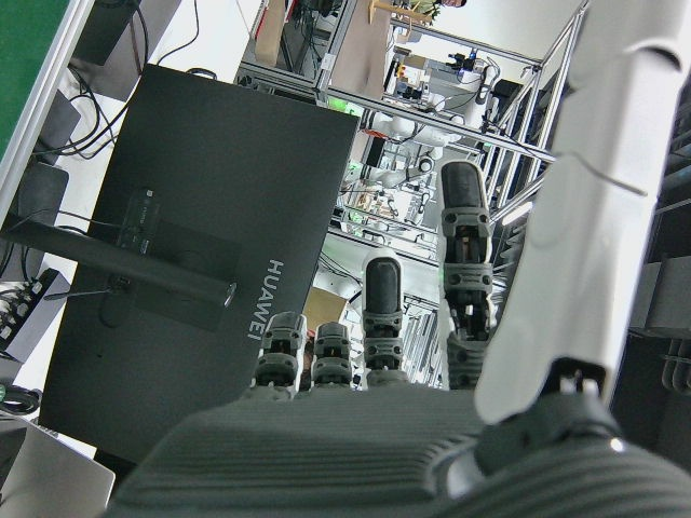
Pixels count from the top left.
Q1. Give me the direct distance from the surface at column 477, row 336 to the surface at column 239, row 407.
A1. 9.7 cm

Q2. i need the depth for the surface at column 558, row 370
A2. 7.6 cm

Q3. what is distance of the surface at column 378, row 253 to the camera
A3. 25.7 cm

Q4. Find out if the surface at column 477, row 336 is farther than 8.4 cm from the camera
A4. yes

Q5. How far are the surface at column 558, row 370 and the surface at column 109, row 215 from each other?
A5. 70.0 cm

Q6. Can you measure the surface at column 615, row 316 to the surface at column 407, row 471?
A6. 3.8 cm

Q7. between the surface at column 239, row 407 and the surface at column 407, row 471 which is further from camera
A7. the surface at column 239, row 407

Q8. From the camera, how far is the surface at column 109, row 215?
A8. 67.6 cm

